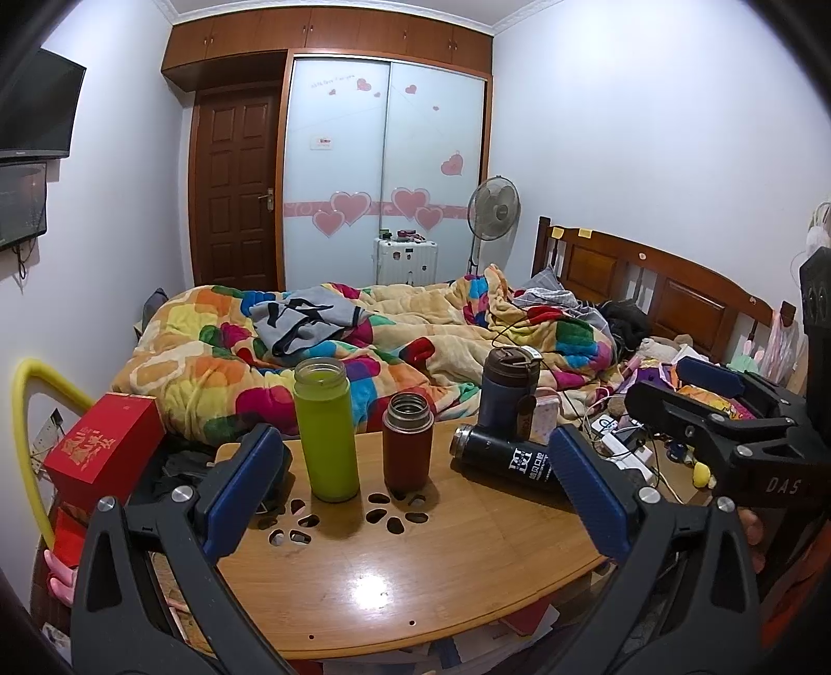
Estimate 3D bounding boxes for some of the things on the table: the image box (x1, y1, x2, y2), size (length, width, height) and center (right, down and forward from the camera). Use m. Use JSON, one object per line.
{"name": "dark red bottle", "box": [383, 393, 434, 493], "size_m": [0.054, 0.040, 0.125], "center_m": [-0.011, 0.138, 0.374]}

